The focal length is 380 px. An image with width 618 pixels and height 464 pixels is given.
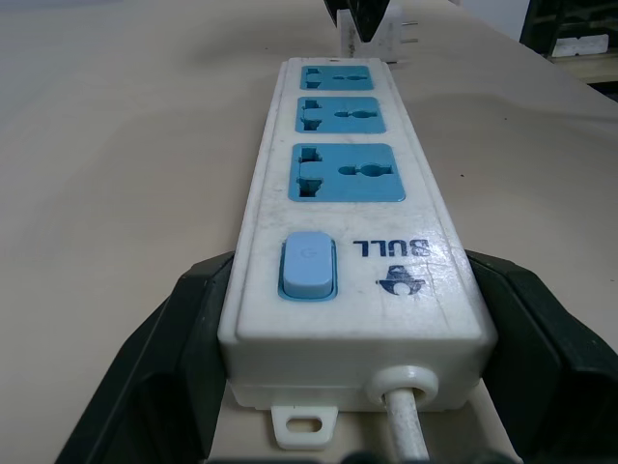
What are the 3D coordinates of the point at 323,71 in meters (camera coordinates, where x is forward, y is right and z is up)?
(0.178, 0.007, 0.076)

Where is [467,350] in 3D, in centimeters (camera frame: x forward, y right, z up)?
(7.3, 3.1, -2.3)

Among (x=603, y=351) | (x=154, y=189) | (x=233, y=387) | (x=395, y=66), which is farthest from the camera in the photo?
(x=395, y=66)

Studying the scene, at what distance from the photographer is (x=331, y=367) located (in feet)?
0.257

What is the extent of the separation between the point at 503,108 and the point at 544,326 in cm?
18.4

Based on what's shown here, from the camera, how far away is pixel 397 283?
8.1 centimetres

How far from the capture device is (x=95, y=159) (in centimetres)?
19.0

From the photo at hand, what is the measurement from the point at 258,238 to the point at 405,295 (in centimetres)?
3.6

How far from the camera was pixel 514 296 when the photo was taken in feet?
0.227

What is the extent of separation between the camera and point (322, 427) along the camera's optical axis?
87mm

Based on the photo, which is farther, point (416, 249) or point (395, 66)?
point (395, 66)

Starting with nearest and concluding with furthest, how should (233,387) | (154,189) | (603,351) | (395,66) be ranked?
(603,351) < (233,387) < (154,189) < (395,66)

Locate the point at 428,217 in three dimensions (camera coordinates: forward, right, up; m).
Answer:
(0.096, 0.030, 0.004)

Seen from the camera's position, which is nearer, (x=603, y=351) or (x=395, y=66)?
(x=603, y=351)

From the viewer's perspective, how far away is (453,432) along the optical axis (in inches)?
3.45

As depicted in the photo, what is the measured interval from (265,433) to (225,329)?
3.2 centimetres

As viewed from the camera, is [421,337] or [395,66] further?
[395,66]

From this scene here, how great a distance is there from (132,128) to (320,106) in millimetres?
122

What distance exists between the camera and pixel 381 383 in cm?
7.8

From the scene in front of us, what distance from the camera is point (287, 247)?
8.4cm

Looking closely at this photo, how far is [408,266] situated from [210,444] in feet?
0.175

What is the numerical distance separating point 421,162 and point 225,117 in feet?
0.430

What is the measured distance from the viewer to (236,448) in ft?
0.280
